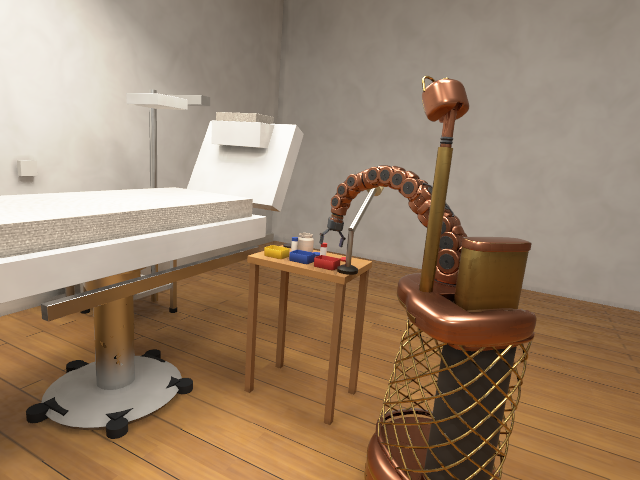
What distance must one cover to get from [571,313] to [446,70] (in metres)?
3.17

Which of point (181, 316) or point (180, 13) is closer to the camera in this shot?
point (181, 316)

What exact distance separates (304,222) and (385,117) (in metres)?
1.97

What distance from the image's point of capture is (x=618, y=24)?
13.762 ft

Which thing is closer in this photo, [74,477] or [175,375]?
[74,477]

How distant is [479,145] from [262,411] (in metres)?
4.14

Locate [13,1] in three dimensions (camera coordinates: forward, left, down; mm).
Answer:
(2972, 2261, -1760)

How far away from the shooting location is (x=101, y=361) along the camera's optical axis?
7.239 ft

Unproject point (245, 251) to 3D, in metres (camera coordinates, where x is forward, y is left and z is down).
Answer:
(2.460, 0.455, 0.070)

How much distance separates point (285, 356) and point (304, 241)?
97.9 centimetres

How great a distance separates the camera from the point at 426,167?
208.83 inches

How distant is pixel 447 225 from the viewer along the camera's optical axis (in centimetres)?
158.0

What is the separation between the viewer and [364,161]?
568.1 cm

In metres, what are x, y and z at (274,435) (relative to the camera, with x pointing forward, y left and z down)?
(2.085, 0.235, 1.012)

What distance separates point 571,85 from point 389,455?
4545mm

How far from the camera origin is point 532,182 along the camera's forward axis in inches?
187.87

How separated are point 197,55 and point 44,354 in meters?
3.48

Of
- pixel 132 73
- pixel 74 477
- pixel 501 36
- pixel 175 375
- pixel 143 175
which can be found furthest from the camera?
pixel 501 36

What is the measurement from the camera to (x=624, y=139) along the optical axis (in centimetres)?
431.6

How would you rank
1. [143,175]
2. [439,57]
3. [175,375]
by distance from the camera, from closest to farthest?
[175,375], [143,175], [439,57]

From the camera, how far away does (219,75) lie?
195.51 inches

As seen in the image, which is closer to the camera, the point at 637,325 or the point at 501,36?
the point at 637,325

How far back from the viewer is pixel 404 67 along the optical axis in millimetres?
5239
